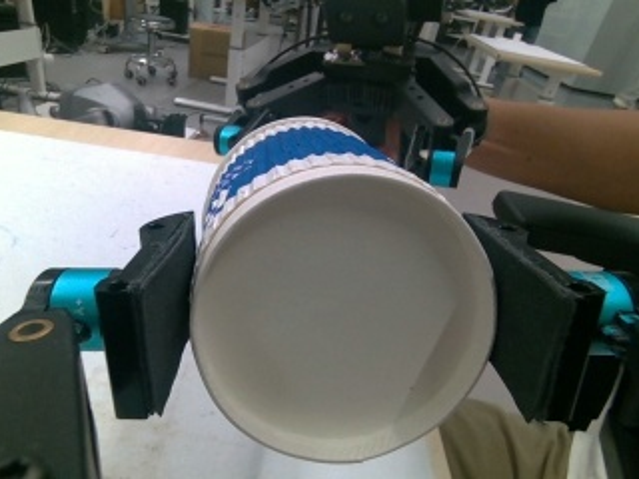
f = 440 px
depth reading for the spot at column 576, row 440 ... 38 cm
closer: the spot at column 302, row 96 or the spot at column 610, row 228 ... The spot at column 302, row 96
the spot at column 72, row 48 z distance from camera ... 355 cm
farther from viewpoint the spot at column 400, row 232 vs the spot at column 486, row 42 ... The spot at column 486, row 42
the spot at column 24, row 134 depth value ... 49 cm
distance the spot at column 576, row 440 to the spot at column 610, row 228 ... 19 cm
